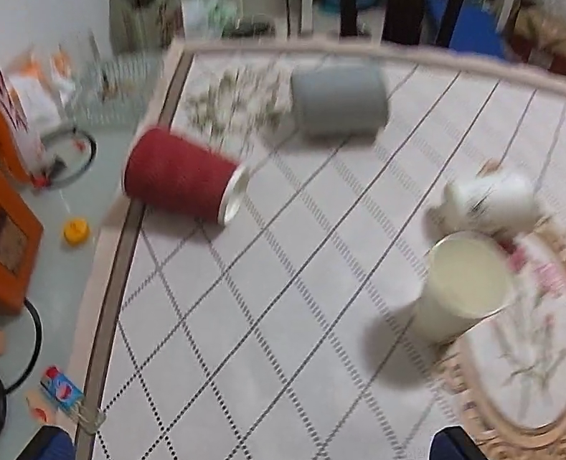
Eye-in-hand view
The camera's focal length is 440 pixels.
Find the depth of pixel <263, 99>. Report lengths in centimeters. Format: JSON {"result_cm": 57.4}
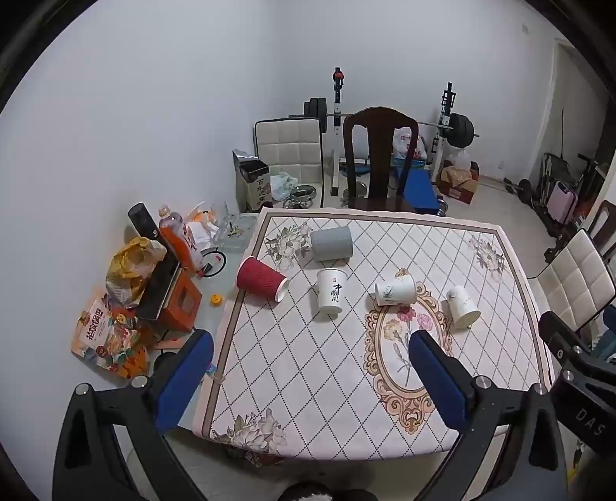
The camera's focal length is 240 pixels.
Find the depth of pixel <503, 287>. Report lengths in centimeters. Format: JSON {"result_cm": 53.4}
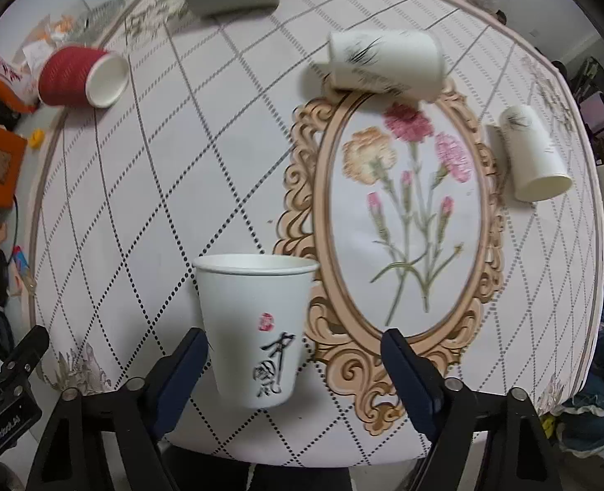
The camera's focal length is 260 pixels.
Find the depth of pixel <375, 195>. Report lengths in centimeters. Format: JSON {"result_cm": 19.2}
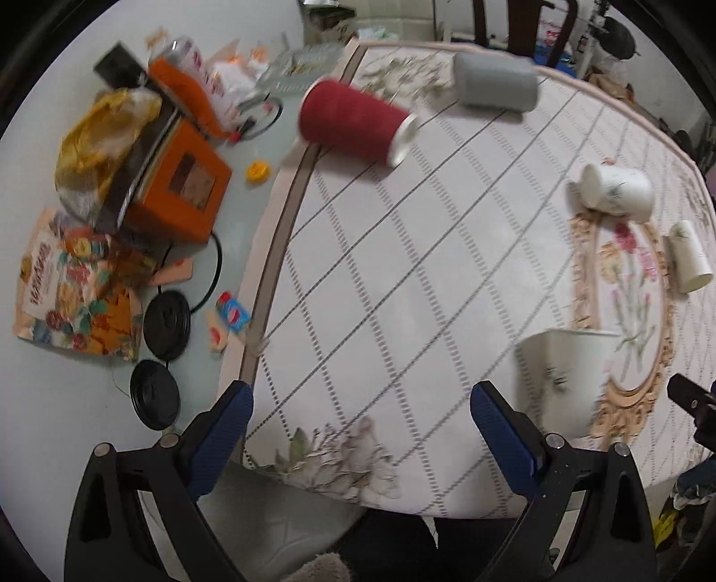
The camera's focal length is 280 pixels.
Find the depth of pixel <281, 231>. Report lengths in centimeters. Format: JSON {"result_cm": 28.3}
